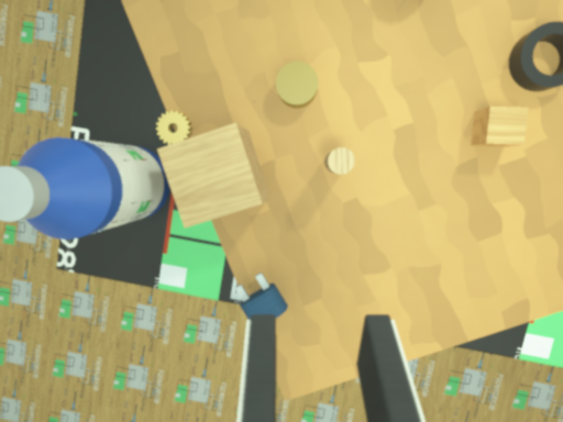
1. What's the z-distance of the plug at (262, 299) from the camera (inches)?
about 13.3 inches
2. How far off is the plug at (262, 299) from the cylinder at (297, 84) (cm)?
about 18.8 centimetres
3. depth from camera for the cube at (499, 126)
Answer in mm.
about 303 millimetres
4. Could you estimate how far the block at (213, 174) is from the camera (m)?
about 0.287 metres
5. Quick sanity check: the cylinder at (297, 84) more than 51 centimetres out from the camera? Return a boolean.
false
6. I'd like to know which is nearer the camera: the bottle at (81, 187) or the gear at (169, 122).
the bottle
